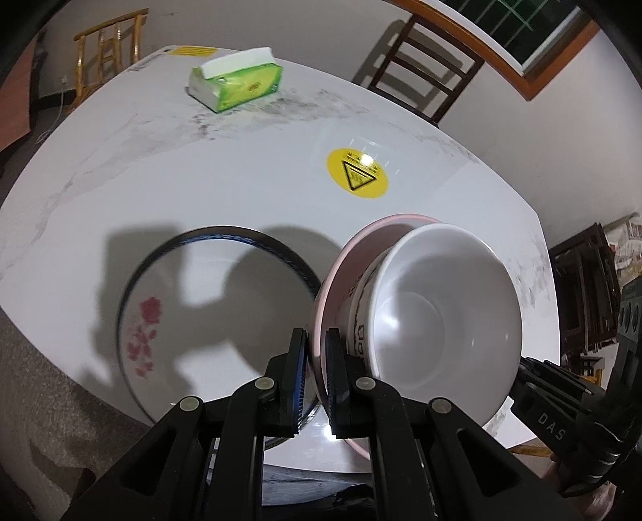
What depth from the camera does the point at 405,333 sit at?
15.5cm

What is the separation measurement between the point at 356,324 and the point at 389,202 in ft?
0.909

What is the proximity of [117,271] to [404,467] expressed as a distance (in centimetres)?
27.7

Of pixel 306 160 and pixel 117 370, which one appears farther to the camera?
pixel 306 160

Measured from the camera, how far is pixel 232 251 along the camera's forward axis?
0.694 feet

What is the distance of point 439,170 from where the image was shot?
0.423 metres

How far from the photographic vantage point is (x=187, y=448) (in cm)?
4.5

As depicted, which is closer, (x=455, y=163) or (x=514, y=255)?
(x=514, y=255)

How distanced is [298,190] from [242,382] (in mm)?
223

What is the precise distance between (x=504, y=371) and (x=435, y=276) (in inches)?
3.19

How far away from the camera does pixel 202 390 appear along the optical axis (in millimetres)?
179

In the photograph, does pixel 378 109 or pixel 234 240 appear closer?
pixel 234 240

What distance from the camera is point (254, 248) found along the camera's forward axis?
219mm

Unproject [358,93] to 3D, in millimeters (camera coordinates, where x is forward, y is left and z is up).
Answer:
(444, -86, 402)

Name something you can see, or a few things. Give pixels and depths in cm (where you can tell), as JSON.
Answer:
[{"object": "pink bowl", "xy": [341, 261]}, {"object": "white bowl", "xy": [437, 317], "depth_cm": 15.8}, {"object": "white marble table", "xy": [241, 168], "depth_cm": 27.9}, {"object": "green tissue pack", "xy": [237, 80], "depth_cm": 27.3}, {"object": "round yellow warning sticker", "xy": [357, 172], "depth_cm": 33.8}, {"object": "light wooden chair", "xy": [108, 48]}]

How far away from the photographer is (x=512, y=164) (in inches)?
39.95

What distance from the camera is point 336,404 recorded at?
7.0 cm

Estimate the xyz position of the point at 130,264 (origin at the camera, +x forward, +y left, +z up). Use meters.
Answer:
(0.200, 0.195, 0.008)
